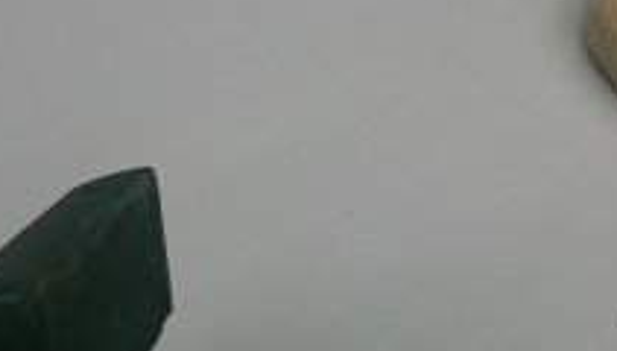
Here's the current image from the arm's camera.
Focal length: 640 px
As seen in the photo, which lies farther from the camera: point (141, 220) or point (299, 314)? Tell me briefly.

Looks like point (299, 314).

I need to know: is point (203, 209) nearer the camera than point (445, 121) is? (yes/no)

Yes

Report the point-to-point distance between point (83, 165) and point (141, 220). Tell me briefly.

~149 millimetres

Is point (305, 334) less than 100 millimetres away from where the picture was taken? (yes/no)

No

Find the distance between point (451, 209) and the camera. Tell me briefly.

223 millimetres.

Does the gap between the lens and point (83, 165) exceed 500 millimetres? (yes/no)

No

how far is it point (305, 334) to point (445, 121)
Tell me briefly.

Roughly 111 millimetres.

